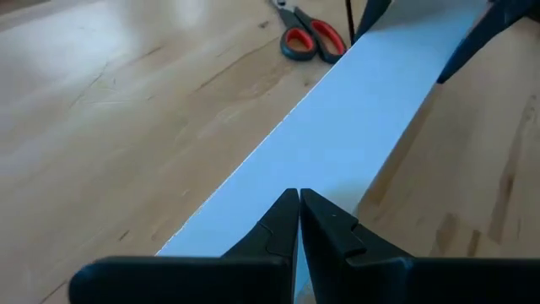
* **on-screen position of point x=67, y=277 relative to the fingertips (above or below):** below
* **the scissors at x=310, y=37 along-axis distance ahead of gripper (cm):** 22.5
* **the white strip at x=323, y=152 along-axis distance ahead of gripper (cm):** 1.7
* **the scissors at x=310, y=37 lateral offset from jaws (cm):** right 3.0
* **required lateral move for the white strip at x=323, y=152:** right
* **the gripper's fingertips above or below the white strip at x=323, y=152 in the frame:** below
